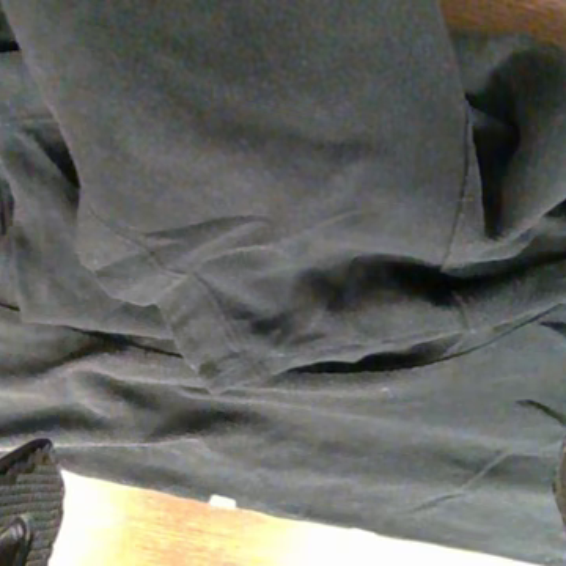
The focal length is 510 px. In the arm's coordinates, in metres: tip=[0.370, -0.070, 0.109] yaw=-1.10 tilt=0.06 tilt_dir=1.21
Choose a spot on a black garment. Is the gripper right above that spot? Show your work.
Black garment: at (365, 250)
Going straight down, the gripper lands at: (321, 270)
Offset right in the image ≈ 0.014 m
Offset up in the image ≈ 0.013 m
Image right, in the arm's axes = (cos(yaw), sin(yaw)) = (cos(-1.10), sin(-1.10)) = (0.454, -0.891)
Image up, in the arm's axes = (-sin(yaw), cos(yaw)) = (0.891, 0.454)
Move = offset right * image right + offset up * image up = 0.014 * (0.454, -0.891) + 0.013 * (0.891, 0.454) = (0.018, -0.007) m
New position = tip + move = (0.370, -0.070) + (0.018, -0.007) = (0.388, -0.077) m
Length of the move = sqrt(0.018^2 + (-0.007)^2) = 0.019 m
Lined up (within 0.02 m)? 0.019 < 0.02, so yes
